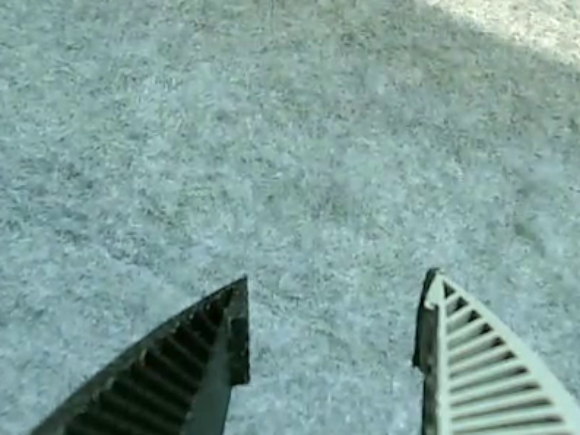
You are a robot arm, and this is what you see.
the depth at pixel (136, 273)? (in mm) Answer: About 176mm.
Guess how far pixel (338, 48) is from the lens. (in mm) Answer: About 215mm.
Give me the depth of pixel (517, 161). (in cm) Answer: About 21.6cm.
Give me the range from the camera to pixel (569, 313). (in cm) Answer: About 20.2cm.
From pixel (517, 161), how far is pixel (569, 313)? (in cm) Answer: About 5.1cm.
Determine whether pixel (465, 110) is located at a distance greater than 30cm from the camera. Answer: Nope.
